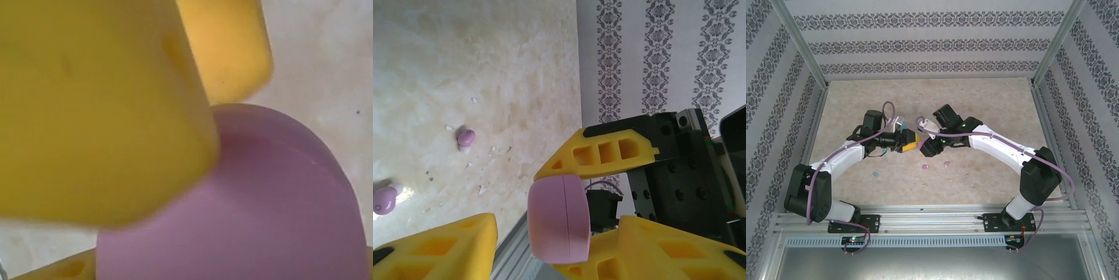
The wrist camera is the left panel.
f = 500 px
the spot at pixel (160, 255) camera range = 7 centimeters.
